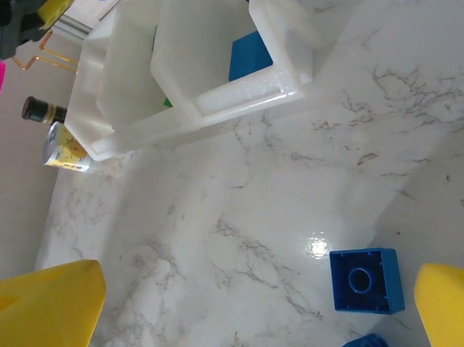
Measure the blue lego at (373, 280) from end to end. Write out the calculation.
Actual size ≈ 3.6 cm
Edges: (332, 284), (400, 279)
Size in the image = √((400 - 332)² + (284 - 279)²) = 68 px
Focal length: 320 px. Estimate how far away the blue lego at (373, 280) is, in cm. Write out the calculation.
Distance from the camera = focal length · actual size / size in the image = 320 · 3.6 / 68 = 16.9 cm
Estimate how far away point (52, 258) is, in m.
0.57
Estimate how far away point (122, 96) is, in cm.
36.8
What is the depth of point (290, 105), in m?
0.26
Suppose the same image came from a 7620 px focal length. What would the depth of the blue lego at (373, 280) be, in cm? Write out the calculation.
Distance from the camera = focal length · actual size / size in the image = 7620 · 3.6 / 68 = 403.4 cm
